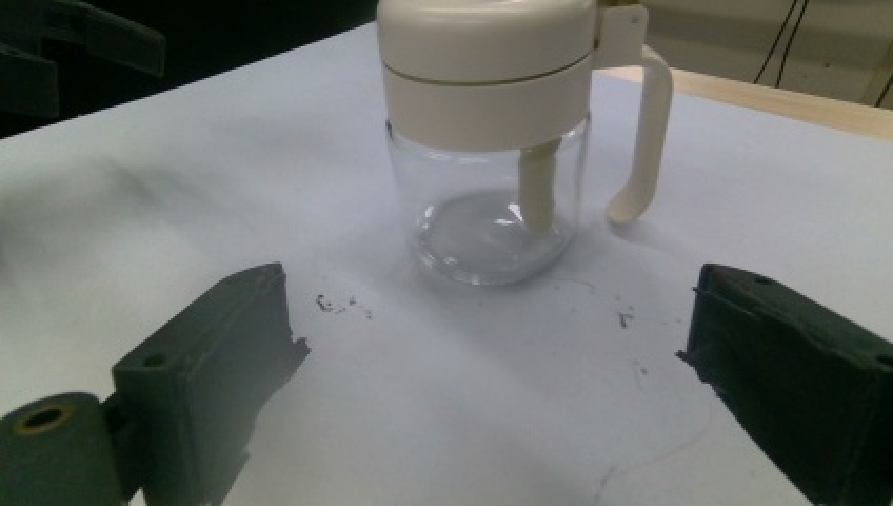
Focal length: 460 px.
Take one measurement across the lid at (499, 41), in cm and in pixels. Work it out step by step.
Real size ≈ 7.2 cm
Edge pixels: (380, 41), (592, 41)
Size in pixels = 592 - 380 = 212 px
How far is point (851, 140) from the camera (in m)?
0.27
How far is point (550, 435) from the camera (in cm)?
15.2
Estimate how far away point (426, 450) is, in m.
0.15
